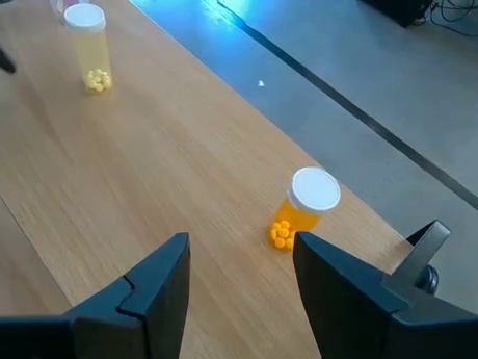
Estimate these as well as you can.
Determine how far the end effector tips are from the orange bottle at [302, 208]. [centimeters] about 7.1 cm
